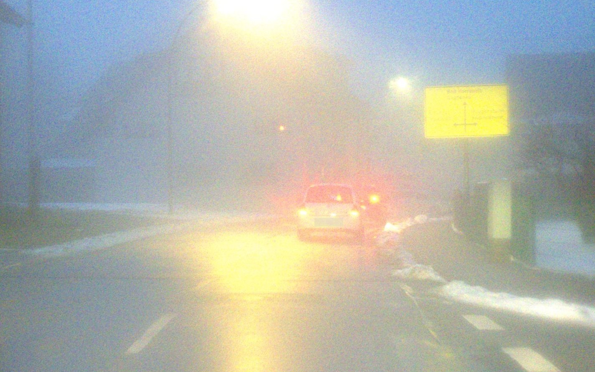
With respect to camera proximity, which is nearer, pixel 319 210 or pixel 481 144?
pixel 319 210

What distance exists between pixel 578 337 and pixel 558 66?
34.3m

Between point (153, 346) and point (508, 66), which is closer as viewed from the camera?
point (153, 346)

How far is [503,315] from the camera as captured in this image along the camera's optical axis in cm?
1450

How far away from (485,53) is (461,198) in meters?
4.78

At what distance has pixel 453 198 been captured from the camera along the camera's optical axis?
4689 cm

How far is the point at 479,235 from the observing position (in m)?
46.7

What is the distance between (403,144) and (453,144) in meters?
1.66

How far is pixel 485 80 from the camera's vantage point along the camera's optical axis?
46.6 meters

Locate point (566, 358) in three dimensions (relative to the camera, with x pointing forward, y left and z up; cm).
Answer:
(1131, -214, -136)

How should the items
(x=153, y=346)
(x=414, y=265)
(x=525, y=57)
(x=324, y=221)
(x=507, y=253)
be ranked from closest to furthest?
1. (x=153, y=346)
2. (x=414, y=265)
3. (x=507, y=253)
4. (x=324, y=221)
5. (x=525, y=57)

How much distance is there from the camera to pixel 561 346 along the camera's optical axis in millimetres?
11902

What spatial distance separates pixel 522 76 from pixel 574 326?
33169 millimetres

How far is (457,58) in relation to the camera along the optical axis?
46.7m

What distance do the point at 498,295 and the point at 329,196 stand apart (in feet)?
59.2

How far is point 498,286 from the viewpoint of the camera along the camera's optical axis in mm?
16831

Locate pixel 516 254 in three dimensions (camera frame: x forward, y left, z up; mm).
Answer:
(23999, -3696, -1137)

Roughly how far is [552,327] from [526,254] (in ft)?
34.4

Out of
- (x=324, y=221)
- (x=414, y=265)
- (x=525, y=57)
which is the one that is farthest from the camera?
(x=525, y=57)

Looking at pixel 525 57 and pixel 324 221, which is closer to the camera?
pixel 324 221

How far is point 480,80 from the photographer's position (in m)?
46.6

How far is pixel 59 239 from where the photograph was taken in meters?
26.3

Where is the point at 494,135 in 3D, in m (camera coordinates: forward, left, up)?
(46.48, -6.42, 1.62)
